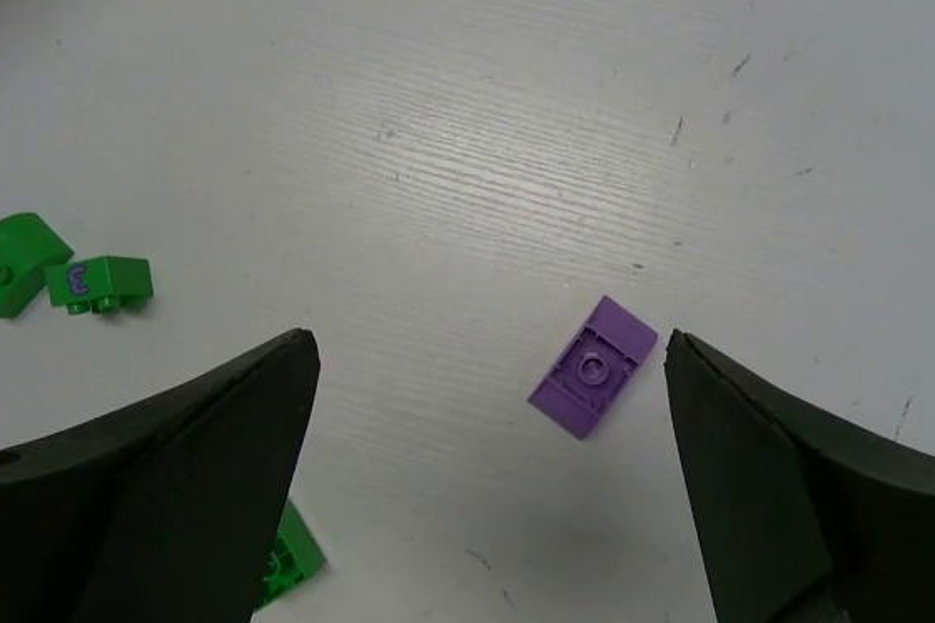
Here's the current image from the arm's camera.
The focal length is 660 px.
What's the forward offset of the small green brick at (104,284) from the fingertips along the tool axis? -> around 0.105 meters
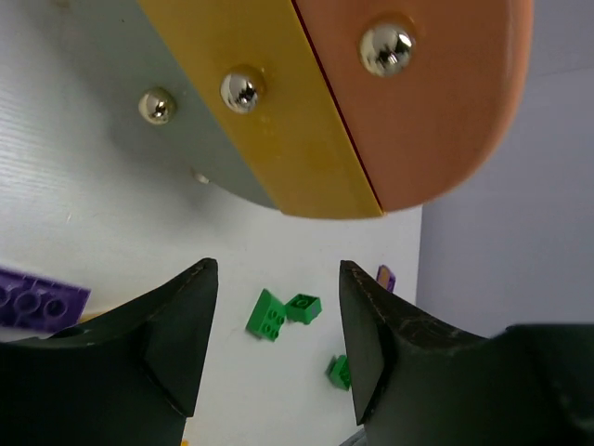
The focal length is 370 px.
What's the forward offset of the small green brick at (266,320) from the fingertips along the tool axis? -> around 0.085 meters
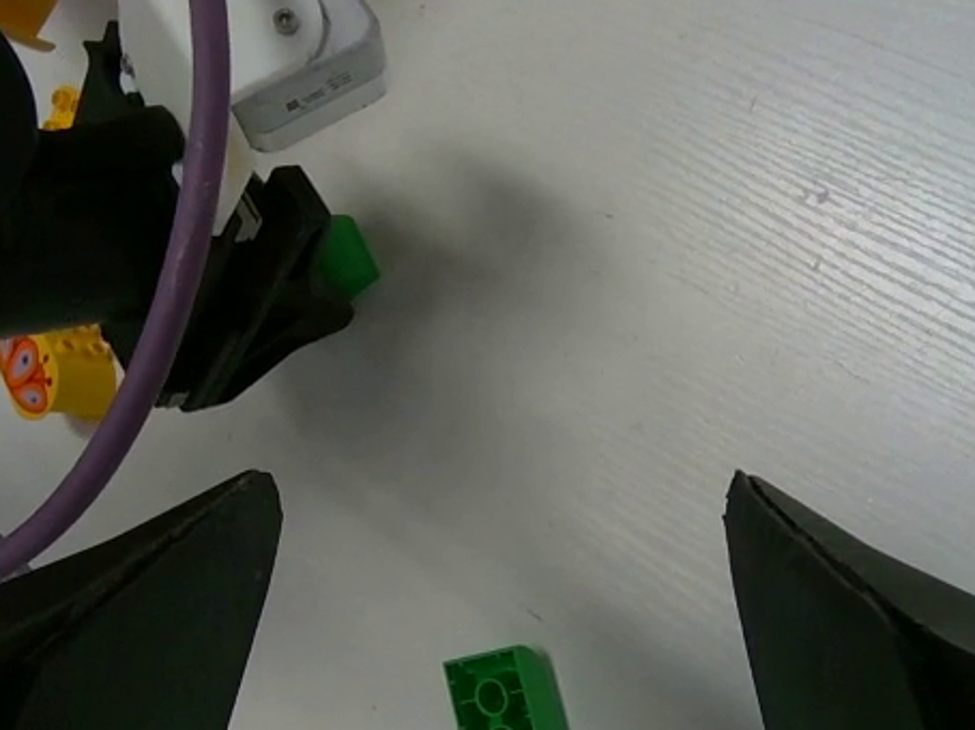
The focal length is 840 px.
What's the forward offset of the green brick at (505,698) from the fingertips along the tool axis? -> around 0.022 meters
